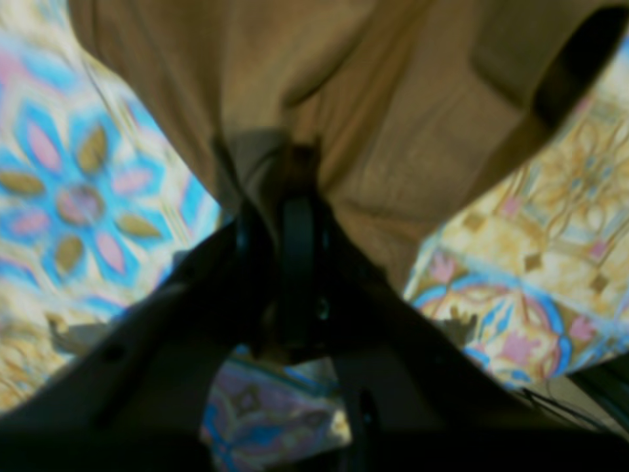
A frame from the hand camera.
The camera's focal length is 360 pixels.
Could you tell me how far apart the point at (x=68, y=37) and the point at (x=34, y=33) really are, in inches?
0.5
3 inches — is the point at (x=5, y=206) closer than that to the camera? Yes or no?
no
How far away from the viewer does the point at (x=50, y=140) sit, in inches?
5.0
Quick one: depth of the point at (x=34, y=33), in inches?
4.6
